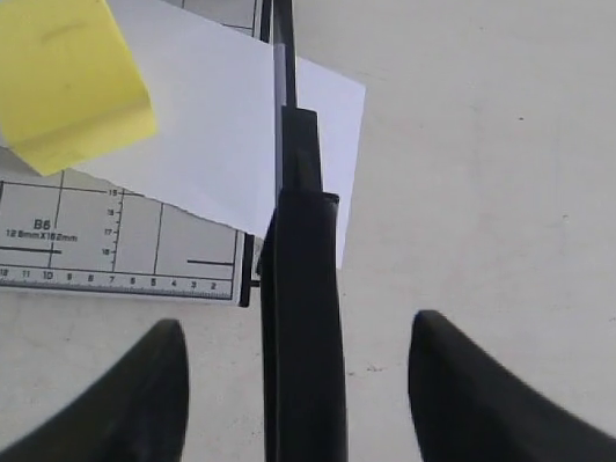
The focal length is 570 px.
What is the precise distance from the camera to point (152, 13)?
309mm

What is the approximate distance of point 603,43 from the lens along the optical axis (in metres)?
0.406

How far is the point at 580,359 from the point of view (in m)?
0.370

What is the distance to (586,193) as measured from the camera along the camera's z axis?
38.6cm

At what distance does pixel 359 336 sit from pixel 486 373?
0.258 metres

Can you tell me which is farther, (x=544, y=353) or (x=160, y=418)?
(x=544, y=353)

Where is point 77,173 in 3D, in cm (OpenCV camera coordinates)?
(-11.9, -3.0, 29.1)

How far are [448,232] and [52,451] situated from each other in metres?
0.318

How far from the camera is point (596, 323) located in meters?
0.375

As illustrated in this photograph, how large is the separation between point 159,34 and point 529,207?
0.835 ft

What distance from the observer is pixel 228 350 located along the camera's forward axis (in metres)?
0.332

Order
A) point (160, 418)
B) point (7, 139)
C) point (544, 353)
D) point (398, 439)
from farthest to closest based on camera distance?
point (544, 353), point (398, 439), point (7, 139), point (160, 418)

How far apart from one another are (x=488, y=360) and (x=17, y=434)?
29.1 centimetres

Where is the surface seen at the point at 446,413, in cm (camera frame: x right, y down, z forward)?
(2.3, 3.0, 9.8)

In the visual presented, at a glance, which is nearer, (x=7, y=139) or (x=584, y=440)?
(x=584, y=440)

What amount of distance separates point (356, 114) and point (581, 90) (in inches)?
6.55

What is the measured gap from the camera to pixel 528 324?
36.7cm

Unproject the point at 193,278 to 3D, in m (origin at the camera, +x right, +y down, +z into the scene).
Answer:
(-0.059, 0.024, 0.295)

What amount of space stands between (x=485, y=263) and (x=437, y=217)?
4.2 centimetres

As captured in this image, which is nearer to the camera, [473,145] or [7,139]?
[7,139]

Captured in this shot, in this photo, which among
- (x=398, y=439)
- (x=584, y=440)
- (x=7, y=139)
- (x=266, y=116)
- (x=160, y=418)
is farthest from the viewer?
(x=398, y=439)

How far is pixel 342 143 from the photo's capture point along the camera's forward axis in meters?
0.350

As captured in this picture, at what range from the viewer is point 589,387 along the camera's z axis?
1.208 feet
